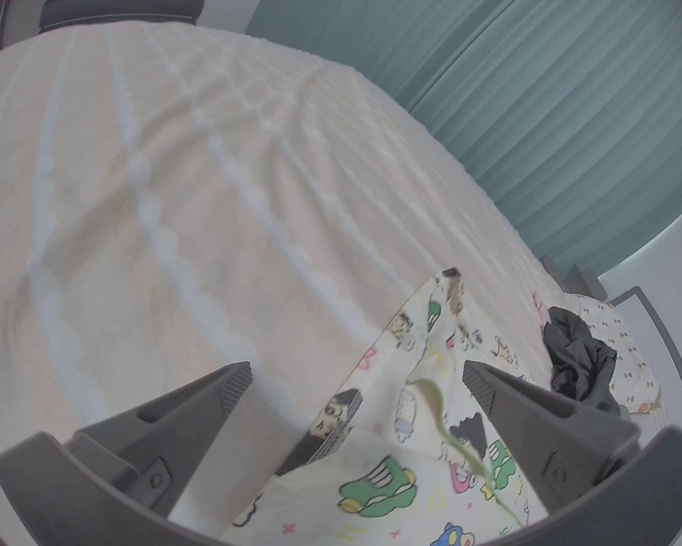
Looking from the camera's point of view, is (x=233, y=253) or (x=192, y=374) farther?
(x=233, y=253)

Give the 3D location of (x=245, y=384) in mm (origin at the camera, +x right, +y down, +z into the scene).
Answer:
(-44, 52, 97)

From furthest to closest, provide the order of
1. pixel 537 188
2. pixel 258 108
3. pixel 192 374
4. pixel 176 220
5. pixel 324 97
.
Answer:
pixel 537 188, pixel 324 97, pixel 258 108, pixel 176 220, pixel 192 374

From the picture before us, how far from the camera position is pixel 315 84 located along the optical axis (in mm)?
415

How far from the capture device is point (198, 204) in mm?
143

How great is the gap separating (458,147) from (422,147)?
737 millimetres

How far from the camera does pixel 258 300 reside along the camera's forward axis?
0.456 ft

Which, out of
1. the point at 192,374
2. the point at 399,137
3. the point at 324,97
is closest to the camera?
the point at 192,374

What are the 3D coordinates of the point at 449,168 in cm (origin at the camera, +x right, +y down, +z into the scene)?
(38.0, -36.5, 69.2)

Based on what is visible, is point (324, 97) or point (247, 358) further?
point (324, 97)

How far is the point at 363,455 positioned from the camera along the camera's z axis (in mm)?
113

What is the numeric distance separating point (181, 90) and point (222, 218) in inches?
7.79

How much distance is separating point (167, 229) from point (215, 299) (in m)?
0.06

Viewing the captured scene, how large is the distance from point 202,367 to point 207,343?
0.042ft

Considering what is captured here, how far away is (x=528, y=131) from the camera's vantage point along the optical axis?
852mm

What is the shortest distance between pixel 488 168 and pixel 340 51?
3.983 feet

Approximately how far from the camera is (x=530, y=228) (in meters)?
1.13

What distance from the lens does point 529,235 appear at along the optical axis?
1.15 m

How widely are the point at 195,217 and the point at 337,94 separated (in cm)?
50.9

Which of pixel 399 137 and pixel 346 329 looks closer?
pixel 346 329

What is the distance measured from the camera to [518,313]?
0.38m

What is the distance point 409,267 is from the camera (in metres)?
0.24

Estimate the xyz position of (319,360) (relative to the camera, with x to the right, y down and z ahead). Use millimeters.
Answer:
(-14, 56, 141)
